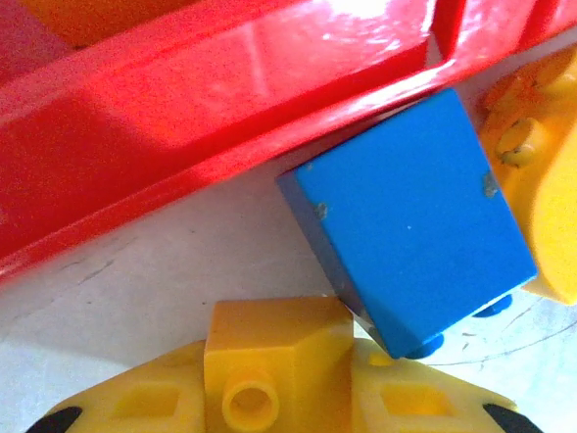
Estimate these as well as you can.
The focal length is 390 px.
How far is the yellow brick located at (277,346) away from the spot at (553,230)?
a: 8.2 centimeters
b: 5.5 centimeters
Answer:
b: 5.5 centimeters
Tell me how far into the scene the spot at (553,230) sits, measured from the camera.
a: 3.3 centimeters
b: 7.1 centimeters
Answer:
b: 7.1 centimeters
Determine the distance from the spot at (18,70) to the blue brick located at (409,238).
a: 4.0 centimeters
b: 8.8 centimeters
c: 5.9 centimeters
d: 13.0 centimeters
Answer:
b: 8.8 centimeters
I want to know how far the spot at (299,291) is from the spot at (201,243).
a: 2.7 centimeters
b: 4.3 centimeters
Answer:
a: 2.7 centimeters
Depth to the blue brick located at (409,238), please.
a: 2.2 centimeters
b: 3.8 centimeters
c: 6.7 centimeters
d: 1.2 centimeters
Answer:
c: 6.7 centimeters
Distance between the spot at (321,251) and the spot at (267,390) please
a: 5.5 centimeters
b: 1.5 centimeters
c: 2.9 centimeters
d: 0.8 centimeters
Answer:
c: 2.9 centimeters
Which lies at the greater depth: the spot at (201,243) or the yellow brick located at (277,346)?
a: the spot at (201,243)
b: the yellow brick located at (277,346)
Answer:
a: the spot at (201,243)
If I'm looking through this camera, how far away is the spot at (321,251)?
a: 17.4 centimeters
b: 8.1 centimeters
Answer:
b: 8.1 centimeters
